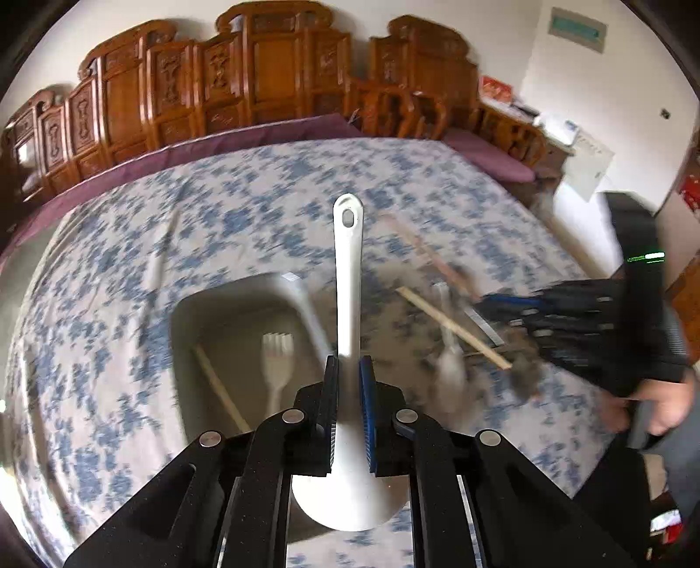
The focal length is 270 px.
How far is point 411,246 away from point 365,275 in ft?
0.29

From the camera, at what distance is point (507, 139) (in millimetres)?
1064

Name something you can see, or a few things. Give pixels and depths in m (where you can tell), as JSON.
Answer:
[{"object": "grey metal tray", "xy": [183, 315], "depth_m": 0.205}, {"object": "white plastic spoon", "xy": [348, 279]}, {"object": "pale chopstick", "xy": [220, 388], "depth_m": 0.211}, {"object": "white fork", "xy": [276, 367], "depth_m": 0.224}]

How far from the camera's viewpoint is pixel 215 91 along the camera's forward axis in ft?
2.56

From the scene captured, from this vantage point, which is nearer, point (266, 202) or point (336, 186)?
point (266, 202)

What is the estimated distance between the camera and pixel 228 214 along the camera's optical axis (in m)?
0.36

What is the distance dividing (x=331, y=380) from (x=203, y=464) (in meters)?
0.06

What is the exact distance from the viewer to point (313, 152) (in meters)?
0.52

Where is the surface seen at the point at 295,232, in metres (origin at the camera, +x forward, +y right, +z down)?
(0.348, -0.073, -0.087)

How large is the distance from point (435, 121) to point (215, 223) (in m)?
0.80

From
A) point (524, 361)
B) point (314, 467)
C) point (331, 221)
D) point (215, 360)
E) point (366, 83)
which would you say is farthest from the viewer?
point (366, 83)

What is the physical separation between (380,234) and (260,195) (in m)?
0.21

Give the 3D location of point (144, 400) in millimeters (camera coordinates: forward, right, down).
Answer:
(190, -199, 100)

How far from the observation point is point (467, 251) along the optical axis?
1.198ft

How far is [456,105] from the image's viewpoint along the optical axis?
3.801 ft

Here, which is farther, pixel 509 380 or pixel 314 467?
pixel 509 380

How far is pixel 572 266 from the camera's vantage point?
395 millimetres

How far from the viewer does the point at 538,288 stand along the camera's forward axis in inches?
13.38
